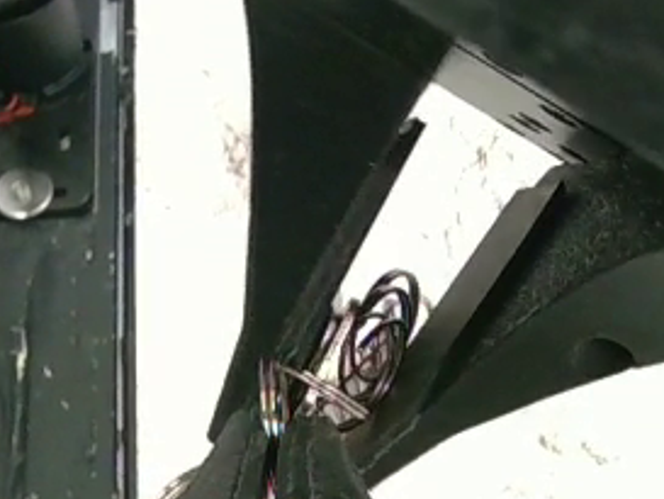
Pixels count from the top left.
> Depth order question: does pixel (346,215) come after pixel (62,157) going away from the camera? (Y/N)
N.
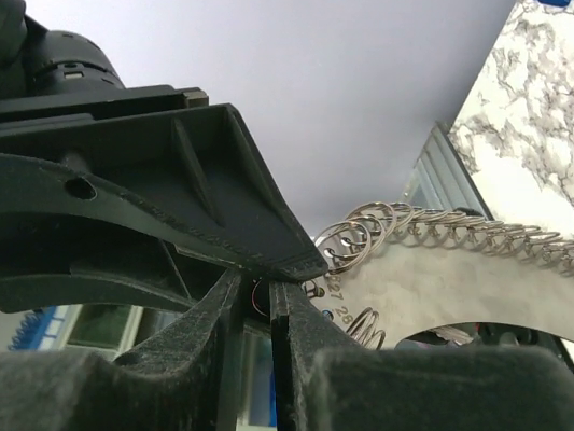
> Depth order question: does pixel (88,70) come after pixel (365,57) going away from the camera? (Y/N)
N.
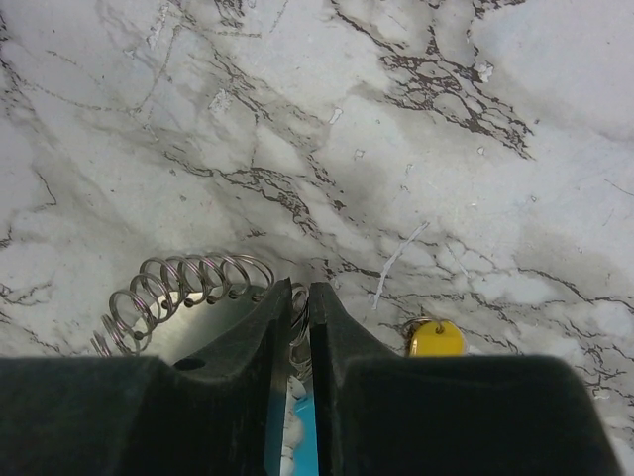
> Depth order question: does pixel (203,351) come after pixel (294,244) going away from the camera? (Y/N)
N.
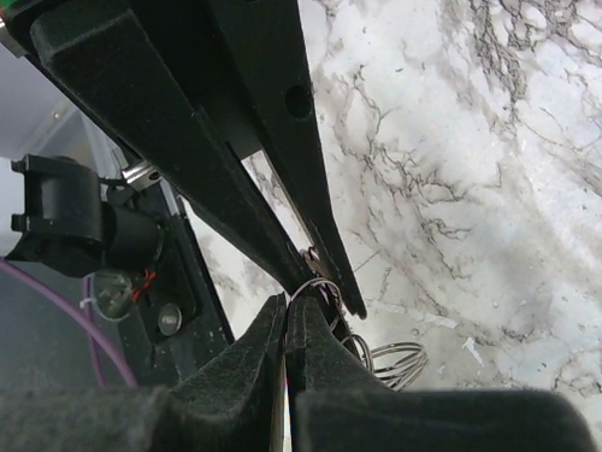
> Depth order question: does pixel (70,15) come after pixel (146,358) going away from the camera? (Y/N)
N.
